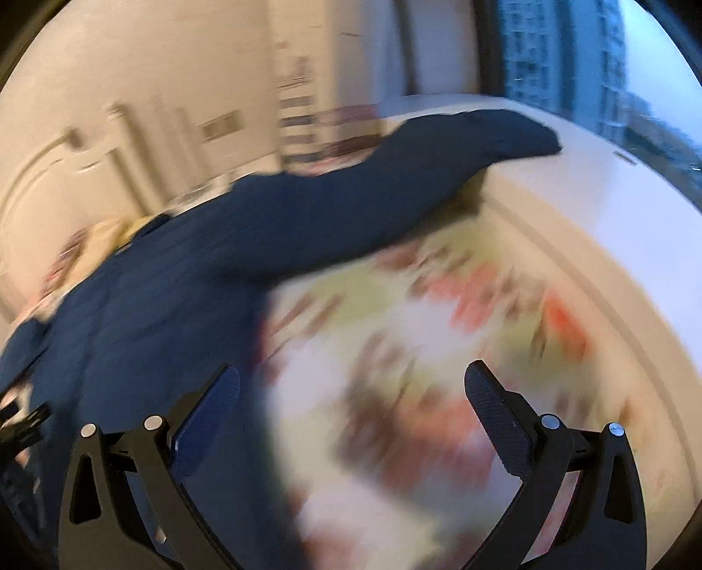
**Question:** is the floral sheet located at 439,351 closer than 30 cm to the camera
True or false?
**Answer:** true

